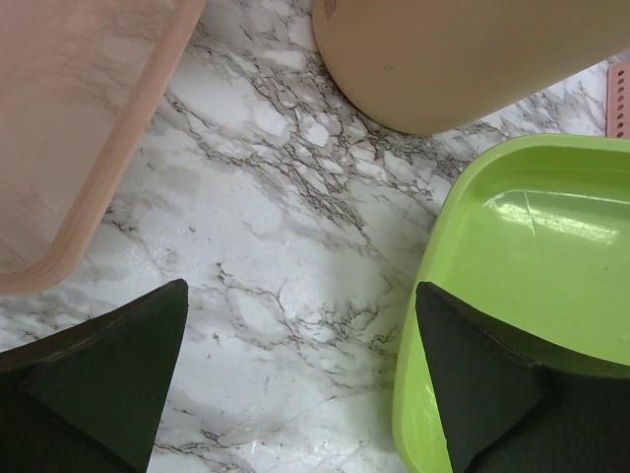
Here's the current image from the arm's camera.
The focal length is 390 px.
front-most of the spot at (177, 440), the spot at (493, 417)	The spot at (493, 417).
estimated depth of the spot at (461, 230)	30 centimeters.
the spot at (30, 113) range from camera	25 centimeters.
the spot at (341, 311) depth (from camera)	33 centimeters.
depth of the spot at (282, 441)	30 centimeters.
viewer distance to the spot at (561, 23)	21 centimeters.
